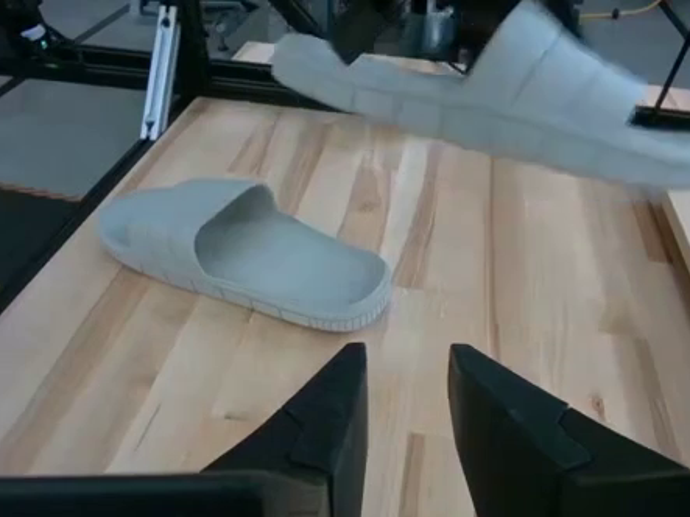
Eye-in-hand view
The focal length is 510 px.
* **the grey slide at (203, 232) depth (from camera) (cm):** 39.0
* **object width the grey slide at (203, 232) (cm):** 10.0
